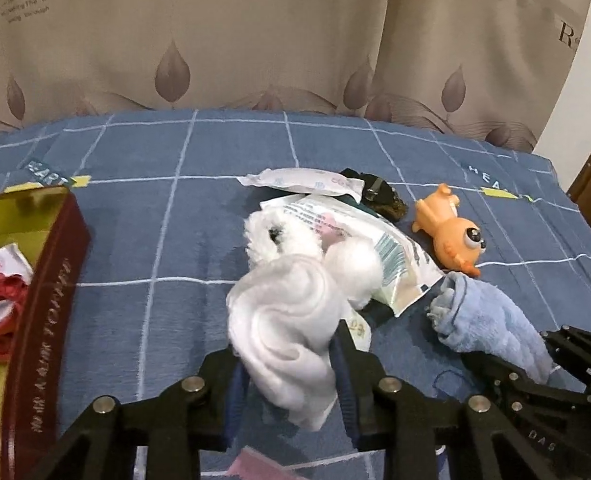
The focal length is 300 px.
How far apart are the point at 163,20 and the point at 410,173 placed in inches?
14.46

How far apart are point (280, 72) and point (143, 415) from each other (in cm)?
41.2

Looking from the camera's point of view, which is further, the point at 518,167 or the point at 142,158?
the point at 518,167

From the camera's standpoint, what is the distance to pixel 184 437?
5.6 cm

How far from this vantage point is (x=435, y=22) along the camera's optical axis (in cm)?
31.0

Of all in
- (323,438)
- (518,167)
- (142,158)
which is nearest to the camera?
(323,438)

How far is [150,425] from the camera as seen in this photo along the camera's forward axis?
0.207 ft

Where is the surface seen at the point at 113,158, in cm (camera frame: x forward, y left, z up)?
(28.1, 20.0, 9.1)

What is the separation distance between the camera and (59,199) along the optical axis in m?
0.183

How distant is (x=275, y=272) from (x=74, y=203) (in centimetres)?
17.4

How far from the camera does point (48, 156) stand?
27.4 centimetres

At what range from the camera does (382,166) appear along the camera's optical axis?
340 millimetres

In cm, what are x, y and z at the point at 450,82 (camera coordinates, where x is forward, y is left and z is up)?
(39.8, -25.5, 25.9)

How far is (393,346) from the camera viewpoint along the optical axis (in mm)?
186

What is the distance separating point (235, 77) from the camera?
0.364m

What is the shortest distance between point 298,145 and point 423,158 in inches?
6.79

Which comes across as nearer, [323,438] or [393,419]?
[393,419]

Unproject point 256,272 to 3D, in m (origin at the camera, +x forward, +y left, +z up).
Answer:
(0.121, 0.016, -0.013)

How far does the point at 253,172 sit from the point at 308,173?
0.078 meters

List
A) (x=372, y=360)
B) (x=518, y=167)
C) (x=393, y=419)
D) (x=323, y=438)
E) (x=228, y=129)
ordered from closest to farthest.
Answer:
(x=393, y=419) → (x=372, y=360) → (x=323, y=438) → (x=228, y=129) → (x=518, y=167)

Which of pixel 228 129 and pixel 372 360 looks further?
pixel 228 129

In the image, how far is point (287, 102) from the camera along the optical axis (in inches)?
15.91

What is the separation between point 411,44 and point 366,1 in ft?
0.348
